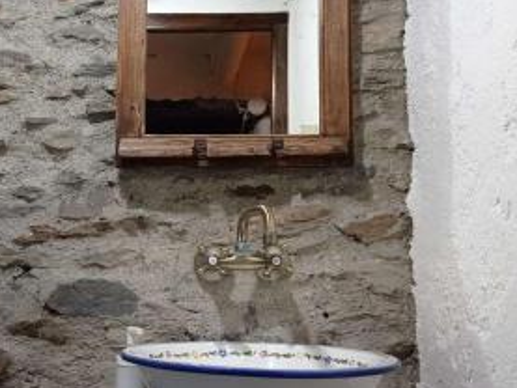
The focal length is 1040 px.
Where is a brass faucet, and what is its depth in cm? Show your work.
Position in the image: (243, 250)
Edge pixels: (198, 273), (277, 234)
Size in pixels = √((277 - 198)² + (273 - 234)²) = 88 px
True size ≈ 16.6 cm
Depth = focal length × true size / size in pixels = 1040 × 16.6 / 88 = 196.2 cm
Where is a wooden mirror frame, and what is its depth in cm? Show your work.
Position in the image: (329, 62)
Edge pixels: (118, 75), (349, 21)
Size in pixels = √((349 - 118)² + (75 - 21)²) = 237 px
True size ≈ 47.4 cm
Depth = focal length × true size / size in pixels = 1040 × 47.4 / 237 = 208.0 cm
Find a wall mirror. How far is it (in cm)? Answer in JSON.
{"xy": [236, 38], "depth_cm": 207.5}
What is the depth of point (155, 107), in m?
2.080
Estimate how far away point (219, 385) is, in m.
1.606
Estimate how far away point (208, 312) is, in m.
2.034
